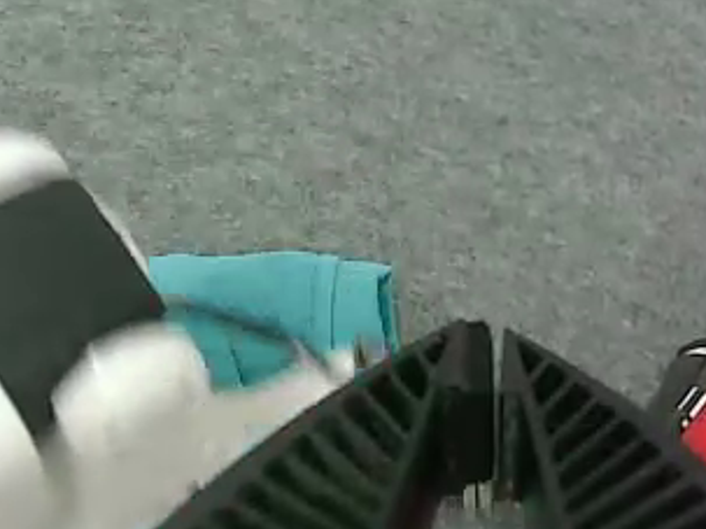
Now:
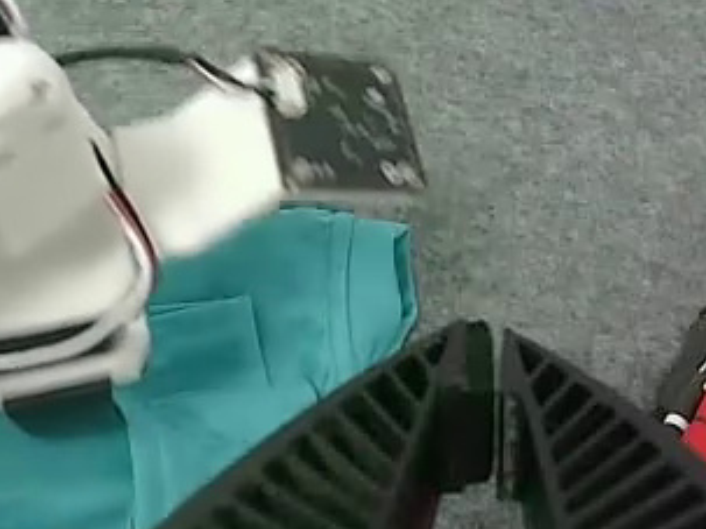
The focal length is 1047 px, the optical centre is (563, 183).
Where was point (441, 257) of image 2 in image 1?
[423, 298]
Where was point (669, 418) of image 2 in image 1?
hidden
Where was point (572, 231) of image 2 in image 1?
[551, 273]
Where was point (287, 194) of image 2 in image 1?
moved
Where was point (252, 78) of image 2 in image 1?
moved
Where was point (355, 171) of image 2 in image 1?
moved
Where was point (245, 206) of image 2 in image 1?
moved
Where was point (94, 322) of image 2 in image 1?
moved
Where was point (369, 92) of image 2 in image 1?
moved
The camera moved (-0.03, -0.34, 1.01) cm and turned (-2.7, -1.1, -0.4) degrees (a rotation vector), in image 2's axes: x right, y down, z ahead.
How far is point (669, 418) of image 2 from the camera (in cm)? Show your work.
Match in image 1: hidden, so can't triangulate
Estimated depth ≈ 39.7 cm
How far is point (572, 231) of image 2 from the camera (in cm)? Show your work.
Match in image 1: (551, 273)
Lens distortion: small
Corrected for the turn = (551, 273) rotated by (2.7, 1.1, 0.4) degrees = (571, 223)
Shift in y = 223 - 231 = -8 px, too small to triangulate
Estimated depth ≈ 46.9 cm
